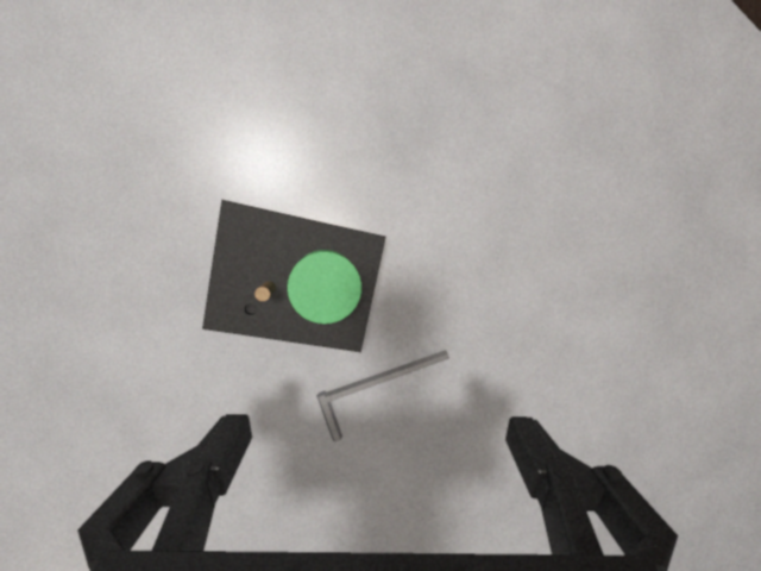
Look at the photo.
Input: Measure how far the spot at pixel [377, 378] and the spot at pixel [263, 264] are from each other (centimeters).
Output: 9.3 centimetres
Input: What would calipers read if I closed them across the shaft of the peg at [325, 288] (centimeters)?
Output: 3.3 centimetres
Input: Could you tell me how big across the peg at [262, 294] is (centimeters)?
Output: 0.6 centimetres
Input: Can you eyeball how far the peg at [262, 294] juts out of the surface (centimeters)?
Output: 1.9 centimetres
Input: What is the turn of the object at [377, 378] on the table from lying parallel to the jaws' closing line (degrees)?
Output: 17°
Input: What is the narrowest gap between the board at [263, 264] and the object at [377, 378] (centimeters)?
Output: 2.1 centimetres
